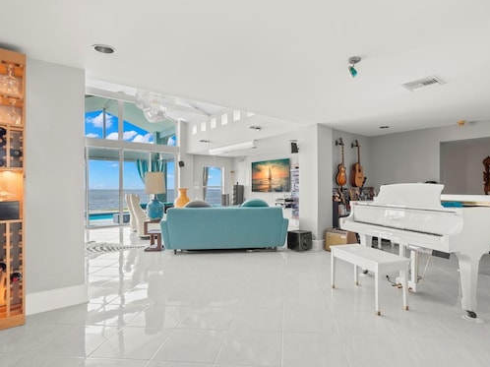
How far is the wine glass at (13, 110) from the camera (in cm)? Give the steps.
Edge pixels: (12, 98), (17, 125)
Actual size ~ 22.8 cm
Size in pixels = sqrt((17 - 12)**2 + (125 - 98)**2) = 27 px
Focal length ~ 280 px
Depth = focal length * actual size / size in pixels = 280 * 22.8 / 27 = 236.4 cm
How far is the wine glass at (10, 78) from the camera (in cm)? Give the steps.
Edge pixels: (10, 64), (12, 94)
Actual size ~ 25.6 cm
Size in pixels = sqrt((12 - 10)**2 + (94 - 64)**2) = 30 px
Depth = focal length * actual size / size in pixels = 280 * 25.6 / 30 = 238.9 cm
